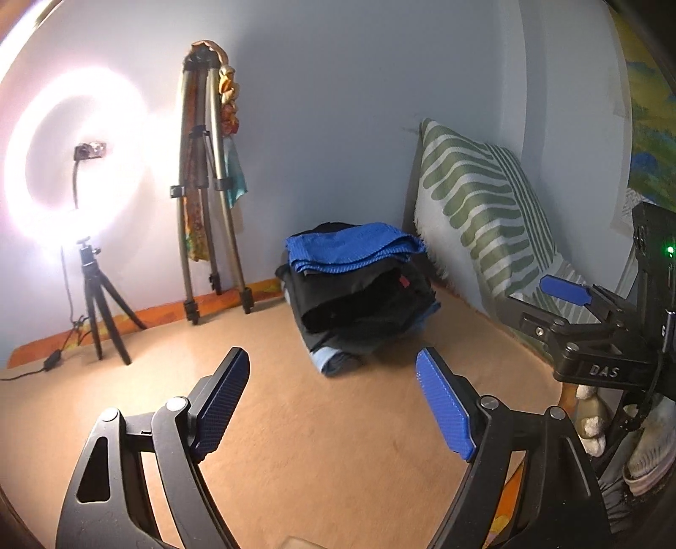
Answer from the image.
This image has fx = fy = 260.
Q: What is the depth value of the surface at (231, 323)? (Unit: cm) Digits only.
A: 46
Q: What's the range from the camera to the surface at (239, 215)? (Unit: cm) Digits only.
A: 50
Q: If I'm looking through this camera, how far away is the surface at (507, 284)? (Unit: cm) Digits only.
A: 50
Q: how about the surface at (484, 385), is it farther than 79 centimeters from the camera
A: no
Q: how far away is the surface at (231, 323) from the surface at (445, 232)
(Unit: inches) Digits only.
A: 22
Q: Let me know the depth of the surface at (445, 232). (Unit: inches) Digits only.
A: 25
